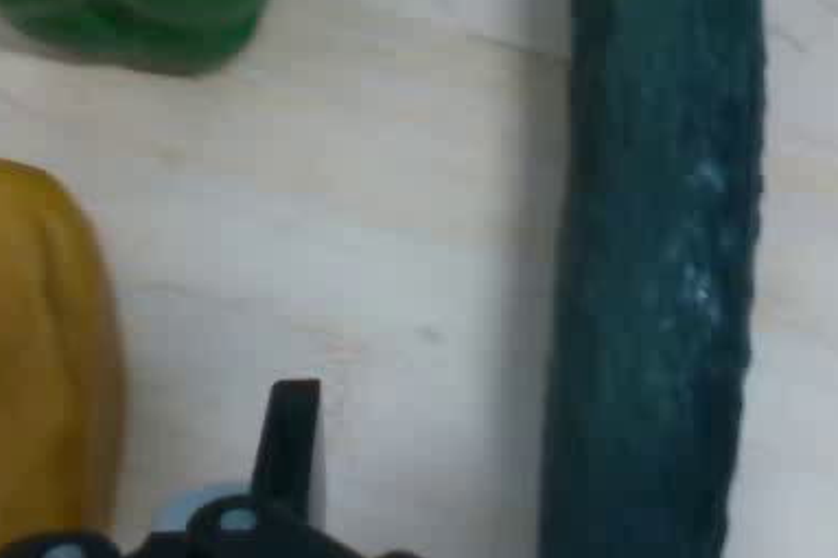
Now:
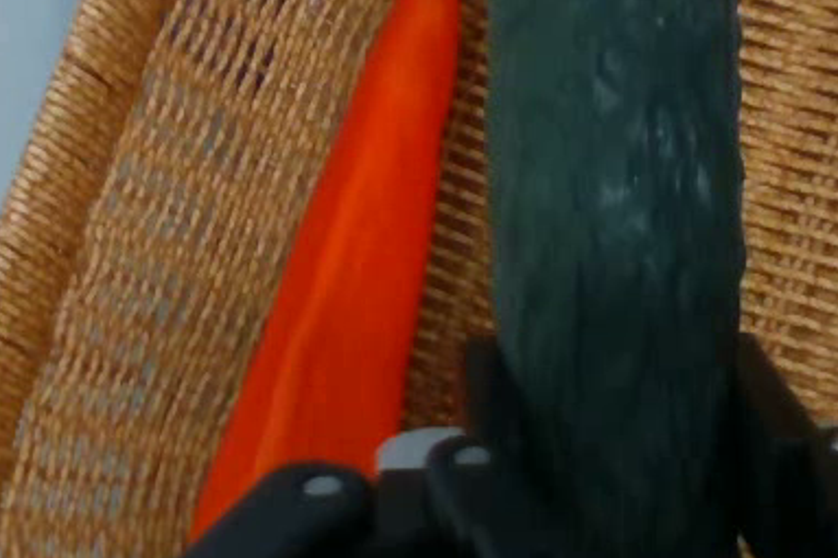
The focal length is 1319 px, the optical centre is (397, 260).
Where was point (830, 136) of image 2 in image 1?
out of view
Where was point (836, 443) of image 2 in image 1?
on the gripper
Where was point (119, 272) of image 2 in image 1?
out of view
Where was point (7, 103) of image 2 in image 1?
out of view
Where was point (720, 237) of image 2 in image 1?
moved
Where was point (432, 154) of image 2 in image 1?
out of view
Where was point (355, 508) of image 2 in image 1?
on the gripper
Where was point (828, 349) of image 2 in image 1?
out of view
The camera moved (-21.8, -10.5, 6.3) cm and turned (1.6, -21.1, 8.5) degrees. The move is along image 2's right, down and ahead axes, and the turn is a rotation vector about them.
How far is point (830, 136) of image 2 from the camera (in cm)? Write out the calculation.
In image 1: out of view, so can't triangulate
Depth ≈ 32.1 cm
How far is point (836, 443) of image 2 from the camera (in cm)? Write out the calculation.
In image 1: it moves with the camera, so can't triangulate
Depth ≈ 14.9 cm
